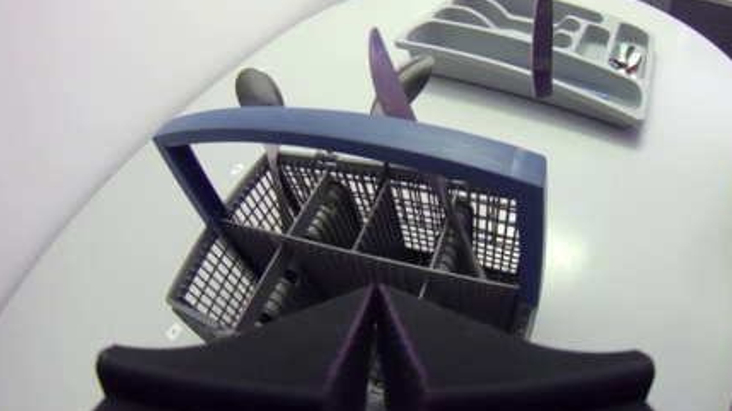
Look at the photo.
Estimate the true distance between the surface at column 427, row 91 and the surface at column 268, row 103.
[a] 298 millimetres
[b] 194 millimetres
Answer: [a] 298 millimetres
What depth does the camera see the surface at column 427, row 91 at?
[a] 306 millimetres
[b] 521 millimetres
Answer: [b] 521 millimetres
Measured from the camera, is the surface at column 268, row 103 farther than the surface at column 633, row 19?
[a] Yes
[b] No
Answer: [b] No
